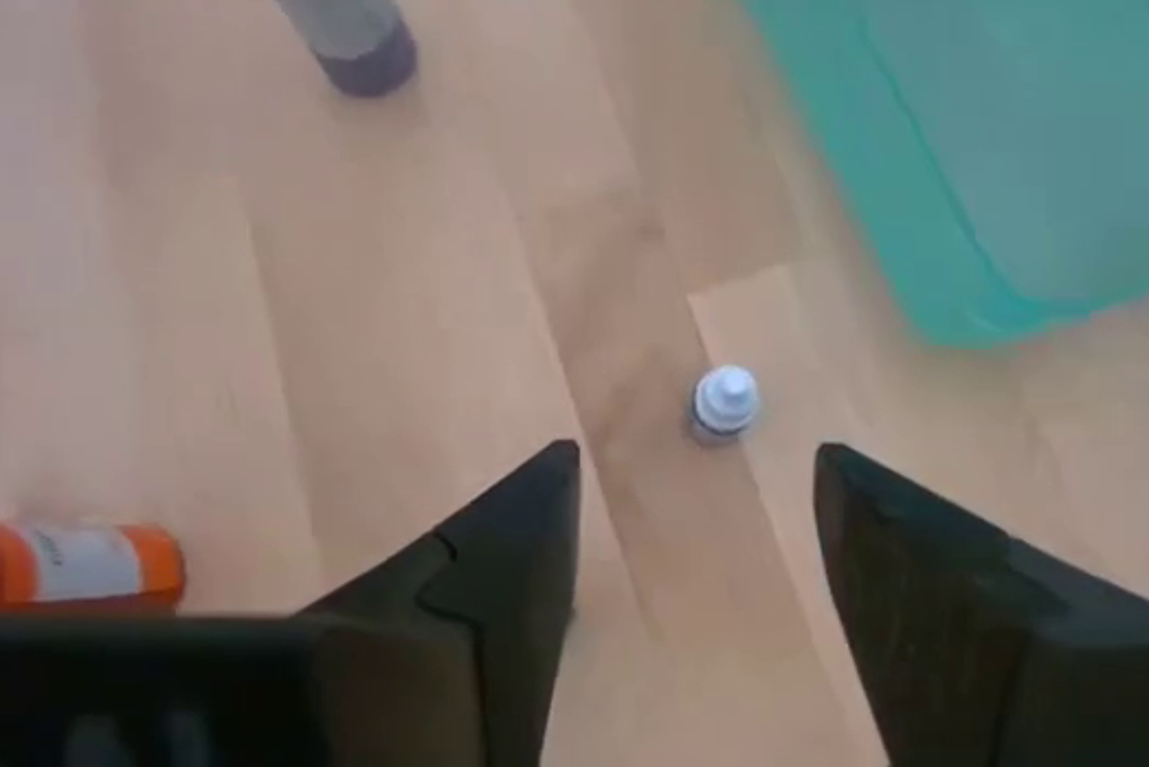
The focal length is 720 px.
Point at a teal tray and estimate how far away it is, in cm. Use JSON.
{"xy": [1075, 121], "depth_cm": 25.8}
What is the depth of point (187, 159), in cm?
26.8
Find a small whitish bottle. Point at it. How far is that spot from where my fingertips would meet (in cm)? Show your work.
Where the fingertips would meet: pixel (698, 491), depth ≈ 10.9 cm
Small whitish bottle: pixel (728, 392), depth ≈ 19.6 cm
Ahead = object depth - fingertip depth = 19.6 - 10.9 = 8.7 cm
Right of the fingertips ≈ 1.7 cm
Down from the fingertips ≈ -1.2 cm
Distance = √(ahead² + right² + down²) = √(8.7² + 1.7² + (-1.2)²) = 8.9 cm
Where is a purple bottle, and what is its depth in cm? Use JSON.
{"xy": [341, 9], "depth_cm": 23.1}
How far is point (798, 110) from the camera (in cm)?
26.3
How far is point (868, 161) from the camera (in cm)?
22.4
